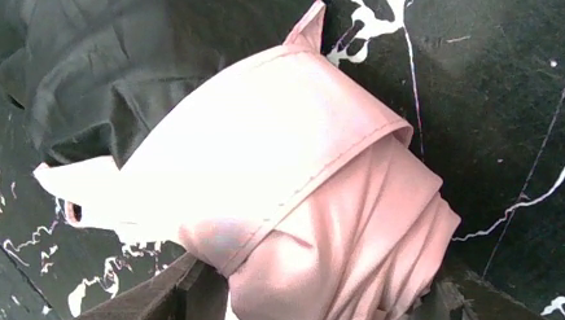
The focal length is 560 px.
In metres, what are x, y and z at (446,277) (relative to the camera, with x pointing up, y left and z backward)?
(-0.023, -0.032, -0.104)

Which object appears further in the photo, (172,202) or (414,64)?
(414,64)

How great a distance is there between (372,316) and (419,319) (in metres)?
0.01

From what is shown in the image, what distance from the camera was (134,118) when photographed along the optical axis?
11.4 cm

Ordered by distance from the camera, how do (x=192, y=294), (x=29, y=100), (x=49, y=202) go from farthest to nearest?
(x=49, y=202)
(x=29, y=100)
(x=192, y=294)

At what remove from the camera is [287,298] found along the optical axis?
0.350 ft

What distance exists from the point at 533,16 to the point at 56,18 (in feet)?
0.32

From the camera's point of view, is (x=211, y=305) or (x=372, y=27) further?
(x=372, y=27)

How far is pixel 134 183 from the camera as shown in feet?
0.38

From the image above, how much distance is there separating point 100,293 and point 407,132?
184 millimetres

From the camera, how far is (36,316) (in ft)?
1.00

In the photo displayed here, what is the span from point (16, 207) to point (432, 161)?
21.1cm

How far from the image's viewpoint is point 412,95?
0.447 feet

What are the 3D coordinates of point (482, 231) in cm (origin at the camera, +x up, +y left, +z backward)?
(-1.8, -5.0, -13.6)

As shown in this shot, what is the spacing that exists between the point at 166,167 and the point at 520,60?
7.8 centimetres

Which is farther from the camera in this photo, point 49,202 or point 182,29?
point 49,202

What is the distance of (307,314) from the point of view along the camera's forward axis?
0.350 ft

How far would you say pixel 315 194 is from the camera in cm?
10.5

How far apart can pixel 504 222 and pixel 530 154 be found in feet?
0.06

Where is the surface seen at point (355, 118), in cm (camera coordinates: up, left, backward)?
(0.8, -1.5, -11.3)

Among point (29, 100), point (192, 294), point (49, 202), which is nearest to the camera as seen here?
point (192, 294)

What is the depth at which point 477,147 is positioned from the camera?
13.0cm

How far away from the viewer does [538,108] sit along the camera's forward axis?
119mm
